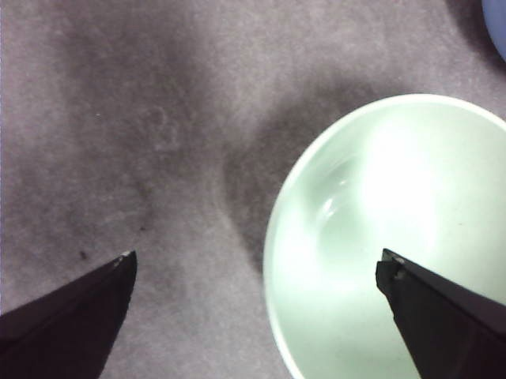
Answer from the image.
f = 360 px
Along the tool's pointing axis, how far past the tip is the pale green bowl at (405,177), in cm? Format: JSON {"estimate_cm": 6.9}
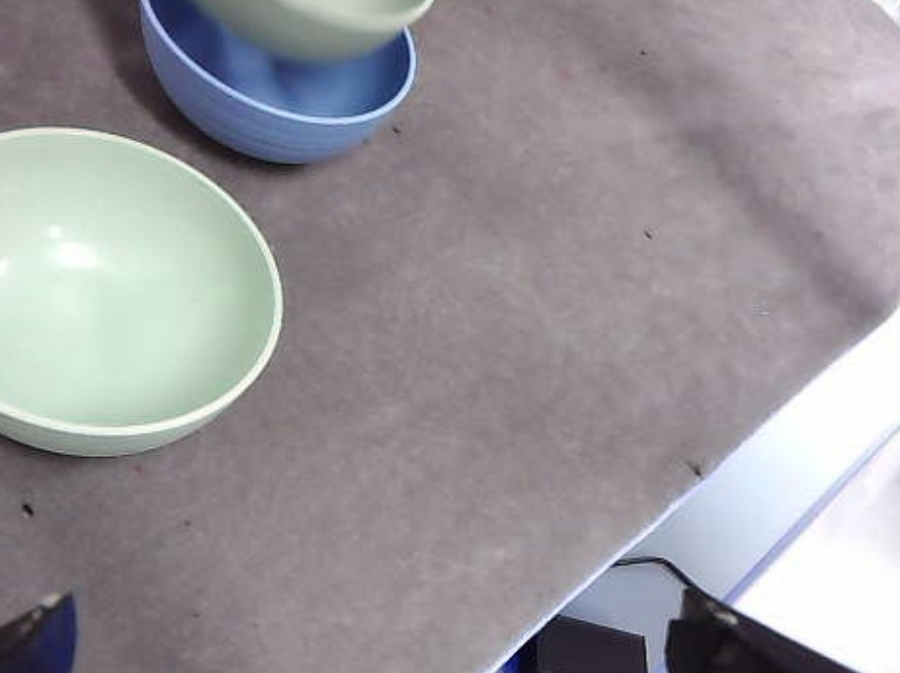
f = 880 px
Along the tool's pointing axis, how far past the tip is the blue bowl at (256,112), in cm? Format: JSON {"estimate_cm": 31.4}
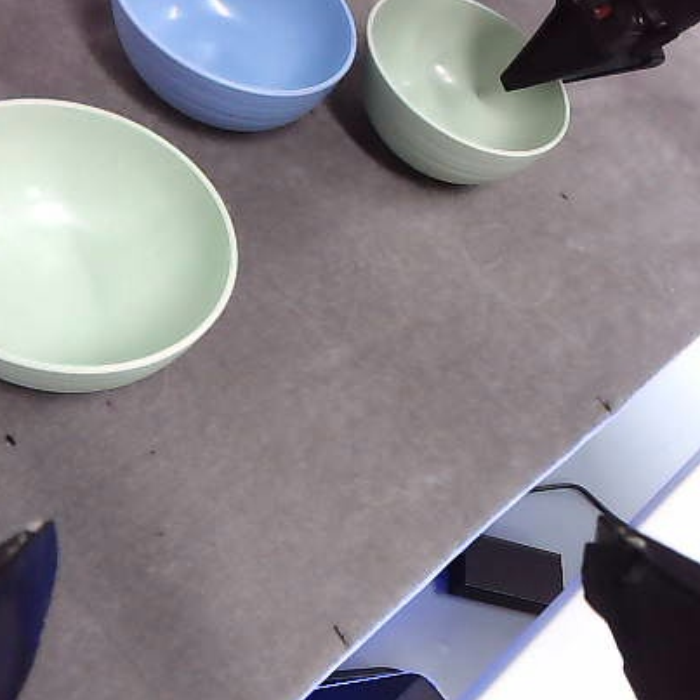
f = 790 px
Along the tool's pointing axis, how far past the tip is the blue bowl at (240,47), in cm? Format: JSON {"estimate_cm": 41.7}
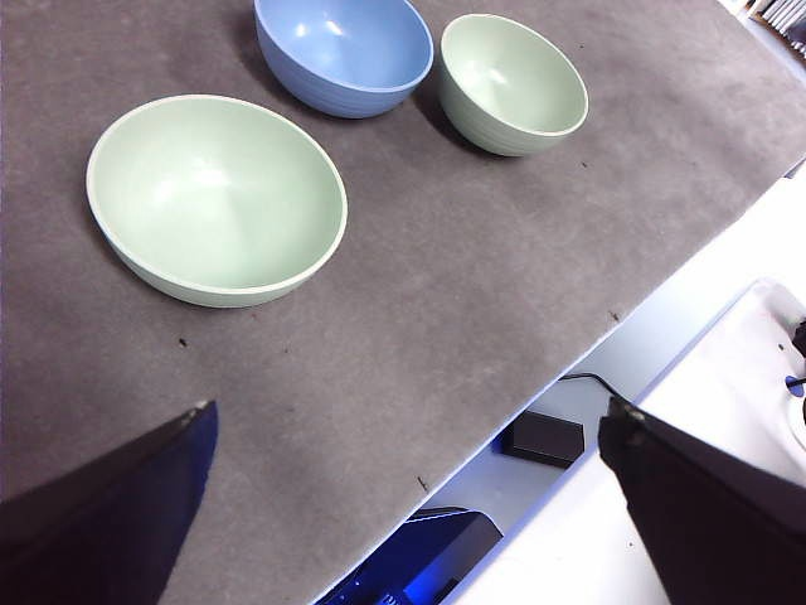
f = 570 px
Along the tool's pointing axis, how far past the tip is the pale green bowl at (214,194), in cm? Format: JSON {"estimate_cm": 25.7}
